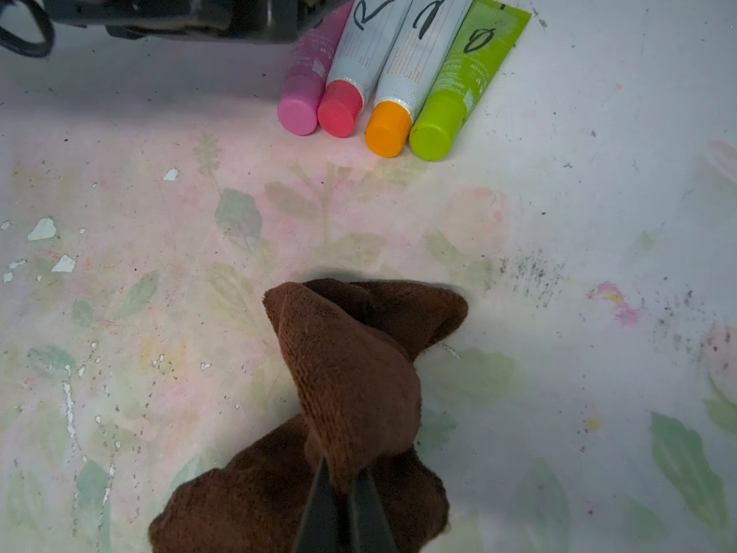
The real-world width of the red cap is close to 27 millimeters.
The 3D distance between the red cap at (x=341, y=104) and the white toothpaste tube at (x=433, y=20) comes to 97 millimeters.
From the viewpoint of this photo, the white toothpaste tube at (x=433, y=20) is 228 millimeters away.
